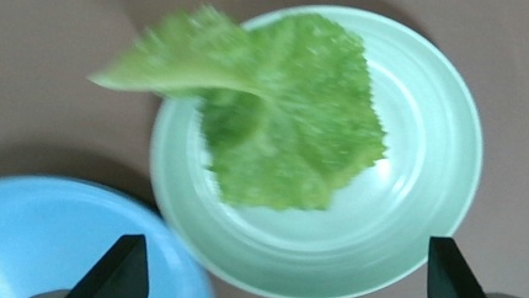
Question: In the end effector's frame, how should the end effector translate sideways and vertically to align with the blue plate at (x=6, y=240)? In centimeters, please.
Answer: left: 19.3 cm / down: 5.3 cm

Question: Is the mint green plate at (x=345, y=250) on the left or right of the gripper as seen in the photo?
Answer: right

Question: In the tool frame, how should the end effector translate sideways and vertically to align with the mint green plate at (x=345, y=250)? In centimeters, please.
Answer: right: 2.9 cm / down: 6.5 cm

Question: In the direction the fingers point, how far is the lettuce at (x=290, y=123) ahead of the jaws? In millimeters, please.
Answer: 122 mm

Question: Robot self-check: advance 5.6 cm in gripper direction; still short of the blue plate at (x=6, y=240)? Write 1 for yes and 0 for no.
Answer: 1

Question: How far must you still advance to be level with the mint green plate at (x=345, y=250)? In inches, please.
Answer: 6.1 in

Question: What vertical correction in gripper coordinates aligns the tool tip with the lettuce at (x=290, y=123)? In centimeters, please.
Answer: up: 2.7 cm

